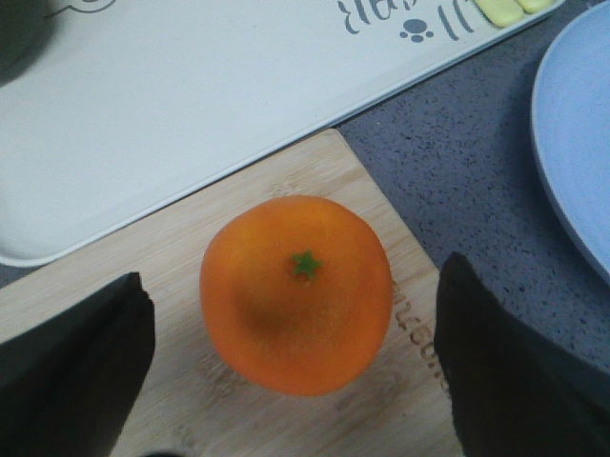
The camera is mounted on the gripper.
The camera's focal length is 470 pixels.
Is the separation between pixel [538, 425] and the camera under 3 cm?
no
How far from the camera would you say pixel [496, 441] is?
~8.5 cm
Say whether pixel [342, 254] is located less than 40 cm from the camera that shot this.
yes
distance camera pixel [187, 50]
~29.2 cm
